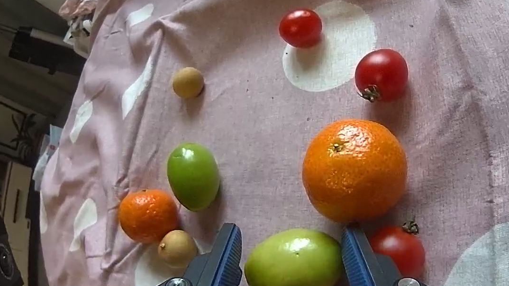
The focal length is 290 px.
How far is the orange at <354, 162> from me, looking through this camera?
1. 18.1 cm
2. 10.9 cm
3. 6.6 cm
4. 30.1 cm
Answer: 2
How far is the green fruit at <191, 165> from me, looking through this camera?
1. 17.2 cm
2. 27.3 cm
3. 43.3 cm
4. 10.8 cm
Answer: 1
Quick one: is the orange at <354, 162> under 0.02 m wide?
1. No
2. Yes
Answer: 1
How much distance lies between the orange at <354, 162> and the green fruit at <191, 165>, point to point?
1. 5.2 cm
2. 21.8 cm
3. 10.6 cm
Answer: 3
